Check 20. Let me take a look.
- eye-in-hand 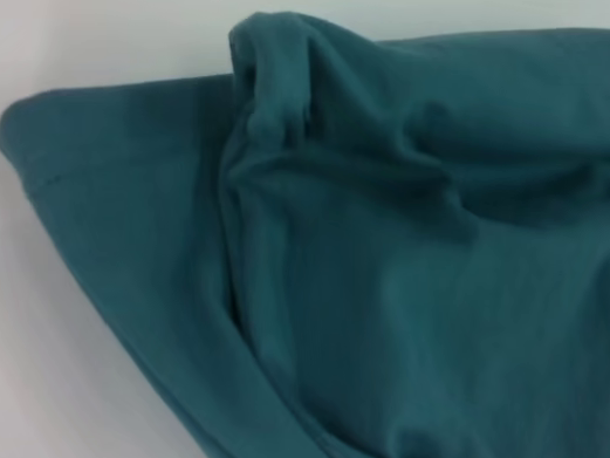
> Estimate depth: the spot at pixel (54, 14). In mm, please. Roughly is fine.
229 mm
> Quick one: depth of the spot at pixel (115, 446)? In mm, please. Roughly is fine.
185 mm
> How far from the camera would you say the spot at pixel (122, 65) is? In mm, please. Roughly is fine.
230 mm
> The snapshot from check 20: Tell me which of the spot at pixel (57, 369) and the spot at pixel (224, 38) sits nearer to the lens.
the spot at pixel (57, 369)
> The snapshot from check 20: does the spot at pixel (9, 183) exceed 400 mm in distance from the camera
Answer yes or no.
no
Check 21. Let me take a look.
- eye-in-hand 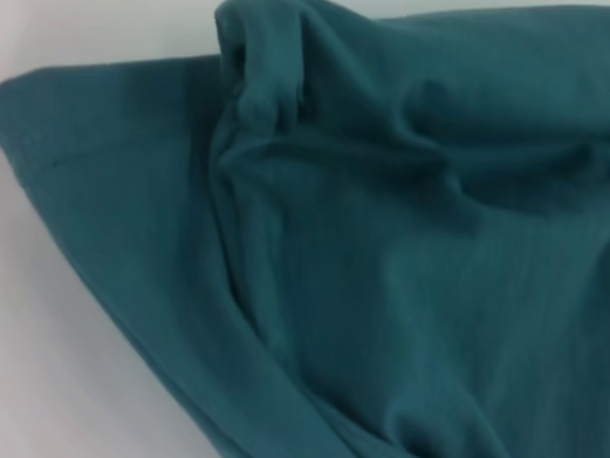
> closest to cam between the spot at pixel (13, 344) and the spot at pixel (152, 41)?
the spot at pixel (13, 344)
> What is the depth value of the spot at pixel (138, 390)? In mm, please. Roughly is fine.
185 mm
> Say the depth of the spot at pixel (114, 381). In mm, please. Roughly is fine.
184 mm
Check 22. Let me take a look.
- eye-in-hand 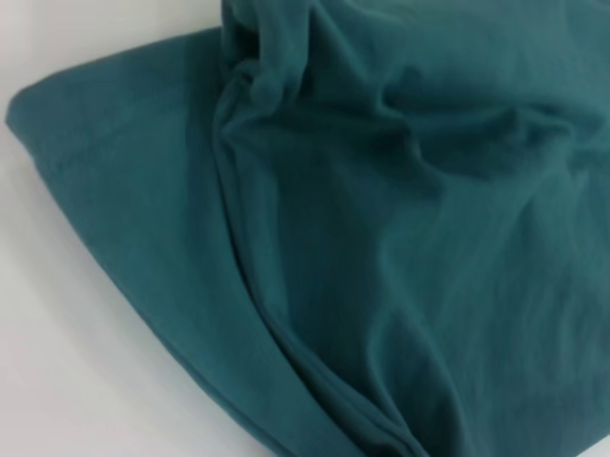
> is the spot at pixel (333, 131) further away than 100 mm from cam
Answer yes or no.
yes
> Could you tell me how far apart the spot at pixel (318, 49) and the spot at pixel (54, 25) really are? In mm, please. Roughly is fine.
97 mm
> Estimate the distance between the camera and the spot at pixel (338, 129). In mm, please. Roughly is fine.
236 mm
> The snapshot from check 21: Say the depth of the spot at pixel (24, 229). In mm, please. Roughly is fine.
192 mm
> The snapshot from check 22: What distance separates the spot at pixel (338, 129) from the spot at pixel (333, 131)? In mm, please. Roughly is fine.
3 mm
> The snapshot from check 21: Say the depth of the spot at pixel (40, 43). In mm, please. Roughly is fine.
213 mm
